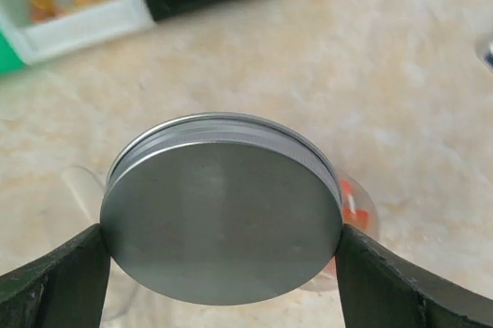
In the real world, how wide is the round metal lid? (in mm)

76 mm

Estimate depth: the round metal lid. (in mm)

130 mm

